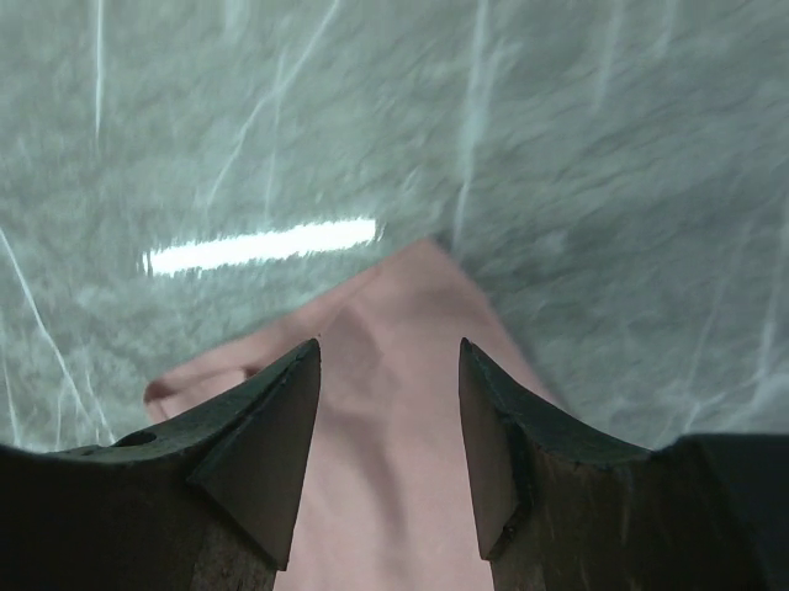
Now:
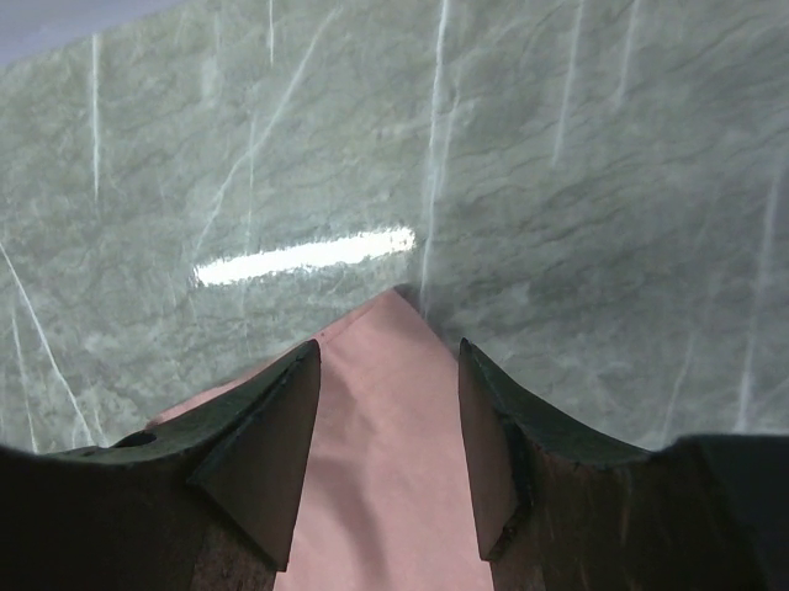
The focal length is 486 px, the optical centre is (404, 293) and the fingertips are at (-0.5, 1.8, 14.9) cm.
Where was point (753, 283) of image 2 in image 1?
[780, 233]
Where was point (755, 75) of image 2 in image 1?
out of view
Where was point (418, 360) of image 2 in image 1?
[448, 313]
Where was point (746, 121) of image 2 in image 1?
[782, 74]
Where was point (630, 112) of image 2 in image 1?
[672, 61]
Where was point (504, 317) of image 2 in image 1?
[539, 266]
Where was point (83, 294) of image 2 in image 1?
[77, 243]
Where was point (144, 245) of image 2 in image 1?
[152, 189]
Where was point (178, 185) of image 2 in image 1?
[193, 124]
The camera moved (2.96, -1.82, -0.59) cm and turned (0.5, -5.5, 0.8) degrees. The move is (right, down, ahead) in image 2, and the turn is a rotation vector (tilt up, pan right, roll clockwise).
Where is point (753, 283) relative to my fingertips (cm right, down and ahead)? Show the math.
In image 1: (780, 233)
Lens distortion: small
Corrected for the turn = (780, 233) rotated by (-0.5, 5.5, -0.8) degrees = (859, 226)
Disparity in x = 859 - 753 = 106 px
Pixels from centre = 859 - 404 = 455 px
Depth = (focal length * move right - pixels from centre * move ahead) / disparity = (486 * 2.96 - 455 * (-0.59)) / 106 = (1438.56 - (-268.45)) / 106 = 1707.01 / 106 = 16.1 cm
Right of the camera = (x - centre x) * depth / focal length = (753 - 404) * 16.1 / 486 = 11.6 cm
Down from the camera = (y - centre y) * depth / focal length = (283 - 293) * 16.1 / 486 = -0.3 cm
From the fingertips = (right, down, depth) - fingertips = (11.6, -0.3, 16.1) - (-0.5, 1.8, 14.9) = (12.1, -2.1, 1.2) cm
Between the fingers? no
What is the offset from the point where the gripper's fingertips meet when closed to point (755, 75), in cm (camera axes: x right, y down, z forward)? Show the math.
In image 1: out of view, so can't triangulate
Estimated depth: about 14.9 cm
Right of the camera: about 10.9 cm
Down from the camera: about -6.8 cm
From the fingertips = (right, down, depth) - fingertips = (10.9, -6.8, 14.9) - (-0.5, 1.8, 14.9) = (11.4, -8.6, 0.0) cm
Between the fingers? no
